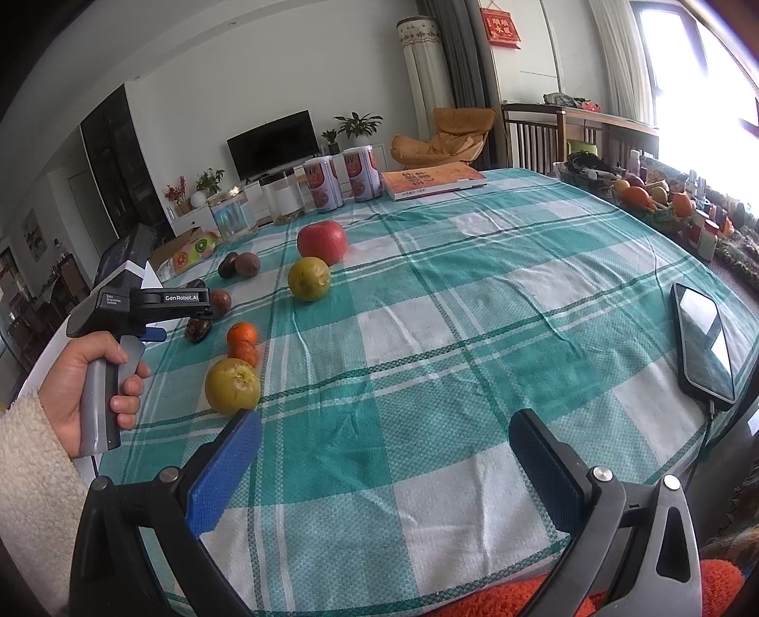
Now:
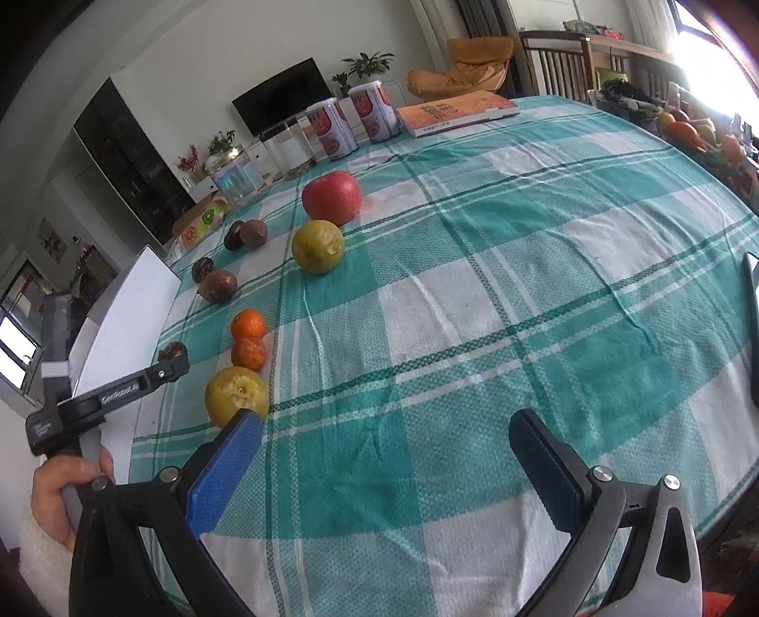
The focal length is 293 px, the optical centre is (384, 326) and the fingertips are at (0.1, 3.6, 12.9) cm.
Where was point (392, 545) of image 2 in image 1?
[367, 502]
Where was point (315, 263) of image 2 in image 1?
[306, 291]
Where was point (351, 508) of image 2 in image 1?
[330, 474]
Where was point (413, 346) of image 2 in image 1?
[384, 353]
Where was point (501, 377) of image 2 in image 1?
[453, 374]
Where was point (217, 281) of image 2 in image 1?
[216, 296]
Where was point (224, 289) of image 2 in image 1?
[221, 304]
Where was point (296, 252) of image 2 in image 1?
[291, 280]
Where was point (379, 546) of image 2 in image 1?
[355, 504]
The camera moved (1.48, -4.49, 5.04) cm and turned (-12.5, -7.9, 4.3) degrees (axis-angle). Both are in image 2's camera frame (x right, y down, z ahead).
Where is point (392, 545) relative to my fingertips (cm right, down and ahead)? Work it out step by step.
Same point in image 1: (367, 502)
Lens distortion: too large to triangulate
Depth ≈ 12.3 cm
Right of the camera ≈ 0.4 cm
Down from the camera ≈ 11.6 cm
From the fingertips = (right, down, depth) - fingertips = (0.4, 11.6, 12.3) - (0.1, 3.6, 12.9) = (0.3, 8.0, -0.6) cm
Would the fingertips close on that exact spot? no
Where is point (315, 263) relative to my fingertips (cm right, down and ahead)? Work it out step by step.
Same point in image 1: (306, 291)
Lens distortion: small
Corrected for the turn = (306, 291) rotated by (12.5, 7.9, -4.3) degrees = (341, 230)
Parallax in y = 230 - 263 = -33 px
Pixels from centre = 230 - 326 = -96 px
Depth = (focal length × move down - pixels from centre × move ahead) / parallax = (293 × (-4.49) - (-96) × 5.04) / (-33) = (-1315.57 - (-483.84)) / (-33) = -831.73 / (-33) = 25.2 cm
Right of the camera ≈ -6.2 cm
Down from the camera ≈ -5.6 cm
From the fingertips = (right, down, depth) - fingertips = (-6.2, -5.6, 25.2) - (0.1, 3.6, 12.9) = (-6.3, -9.2, 12.3) cm
Would the fingertips close on that exact spot? no
